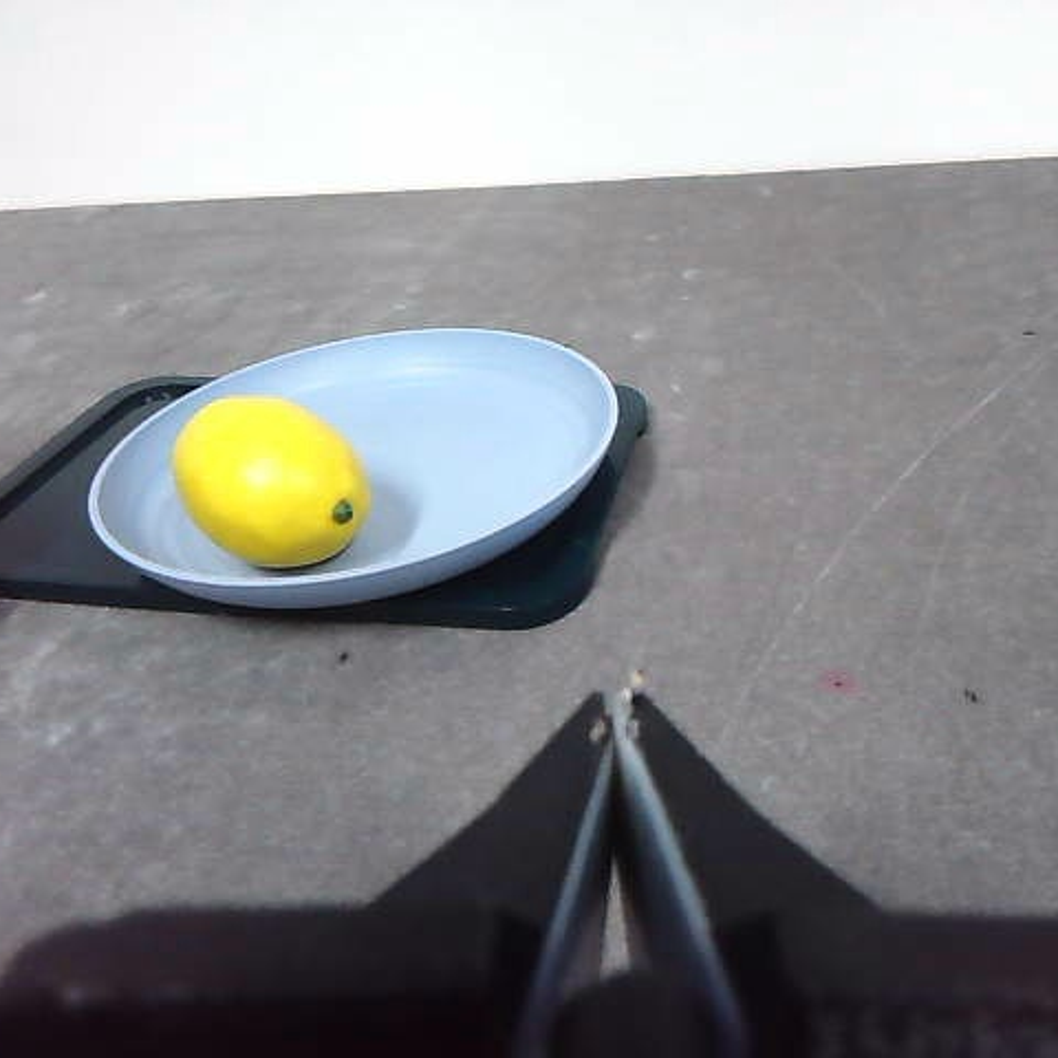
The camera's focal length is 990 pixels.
Query: how wide would u say the lemon at <270, 474> is
A rough figure will do.
Result: I'd say 0.07 meters.
Query: Depth of the black tray at <23, 541> from the viewer? A rough figure will do.
Result: 0.40 meters from the camera.
Query: Out of the lemon at <270, 474> and the plate at <479, 430>, which is closer in?
Result: The lemon is closer to the camera.
